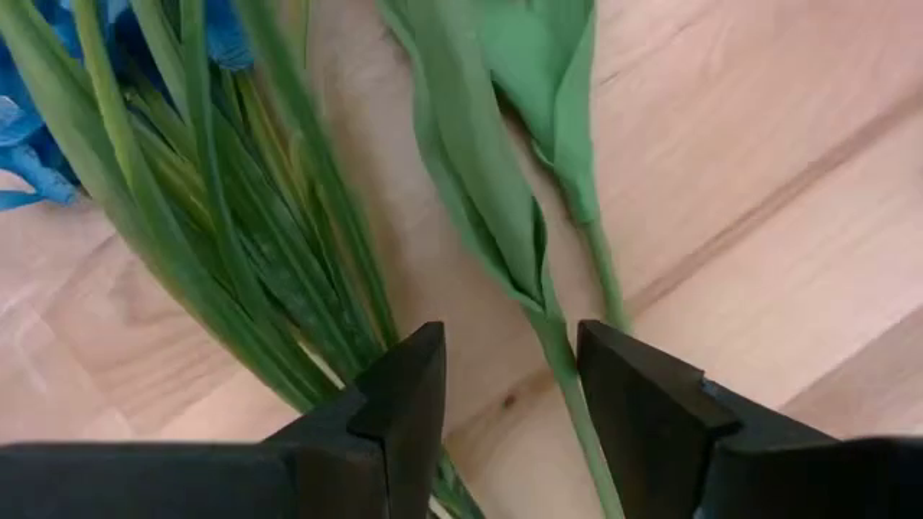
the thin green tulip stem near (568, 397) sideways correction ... right 1.6 cm
